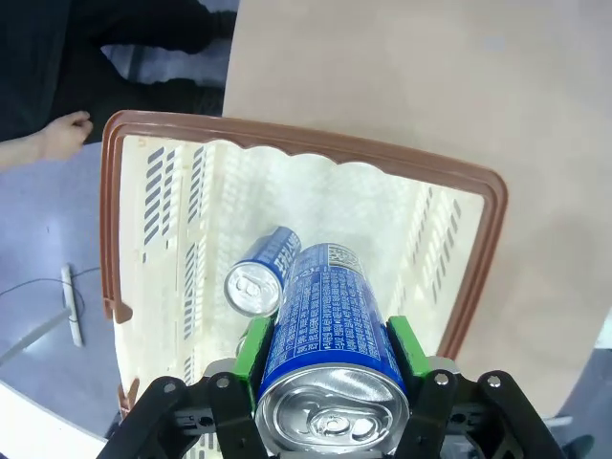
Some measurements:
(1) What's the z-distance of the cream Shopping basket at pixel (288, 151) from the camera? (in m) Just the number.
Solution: 0.184
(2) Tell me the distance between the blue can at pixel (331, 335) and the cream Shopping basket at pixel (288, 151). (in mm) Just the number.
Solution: 109
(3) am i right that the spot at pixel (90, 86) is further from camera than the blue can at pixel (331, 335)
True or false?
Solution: true
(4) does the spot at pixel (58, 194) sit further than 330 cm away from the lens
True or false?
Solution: false
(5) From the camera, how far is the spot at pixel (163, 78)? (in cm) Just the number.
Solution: 113.9
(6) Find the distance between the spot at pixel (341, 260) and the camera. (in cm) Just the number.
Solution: 17.7
